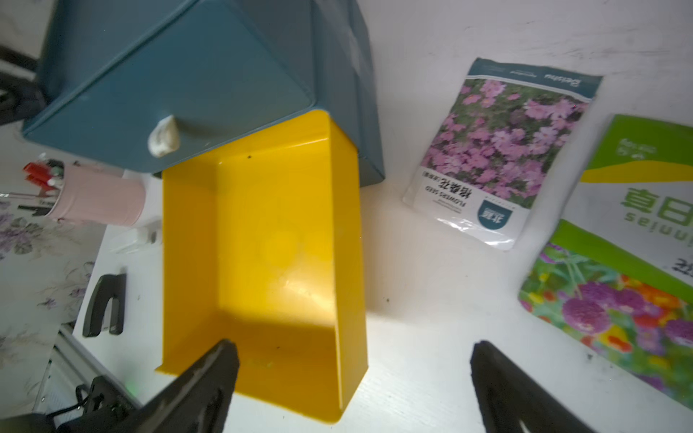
Query: Say the move that gets the fingers lined up with the yellow strip.
Result: Right: 0.228 meters, then up: 0.030 meters.
